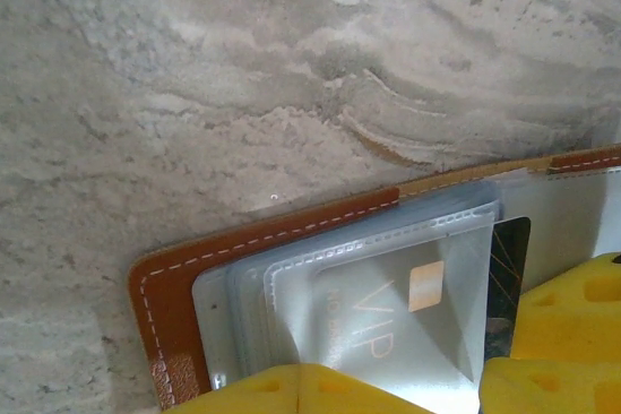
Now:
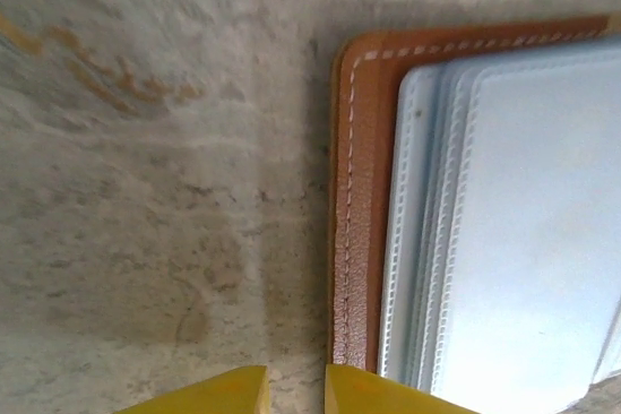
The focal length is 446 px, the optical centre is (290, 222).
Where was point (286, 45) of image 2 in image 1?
[38, 265]
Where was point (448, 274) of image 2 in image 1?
out of view
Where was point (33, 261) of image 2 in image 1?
out of view
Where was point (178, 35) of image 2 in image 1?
out of view
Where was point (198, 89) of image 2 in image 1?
out of view
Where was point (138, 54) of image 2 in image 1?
out of view
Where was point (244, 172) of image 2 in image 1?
[18, 374]
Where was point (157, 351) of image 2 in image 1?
out of view
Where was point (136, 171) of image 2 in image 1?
out of view
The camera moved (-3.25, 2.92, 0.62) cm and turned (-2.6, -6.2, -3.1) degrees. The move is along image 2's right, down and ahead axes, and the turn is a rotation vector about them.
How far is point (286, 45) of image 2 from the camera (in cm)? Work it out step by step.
Match in image 1: (38, 265)
Lens distortion: small
Corrected for the turn = (38, 265) rotated by (2.6, 6.2, 3.1) degrees = (97, 231)
Disparity in x = 97 - 286 = -189 px
Pixels from centre = 97 - 290 = -193 px
Depth = (focal length * move right - pixels from centre * move ahead) / disparity = (446 * (-3.25) - (-193) * 0.62) / (-189) = (-1449.5 - (-119.66)) / (-189) = -1329.84 / (-189) = 7.0 cm
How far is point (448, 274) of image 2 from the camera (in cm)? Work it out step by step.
Match in image 1: out of view, so can't triangulate
Depth: about 8.7 cm
